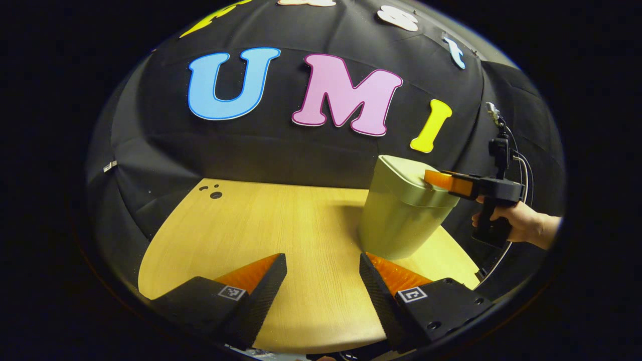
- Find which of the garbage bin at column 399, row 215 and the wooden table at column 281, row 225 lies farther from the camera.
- the wooden table
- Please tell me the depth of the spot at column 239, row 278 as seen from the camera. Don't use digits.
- nine centimetres
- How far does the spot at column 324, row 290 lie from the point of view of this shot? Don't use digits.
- thirty centimetres
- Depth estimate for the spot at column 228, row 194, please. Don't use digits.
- fifty-seven centimetres
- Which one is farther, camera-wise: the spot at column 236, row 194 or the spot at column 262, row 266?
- the spot at column 236, row 194
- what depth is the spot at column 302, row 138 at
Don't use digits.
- fifty-two centimetres
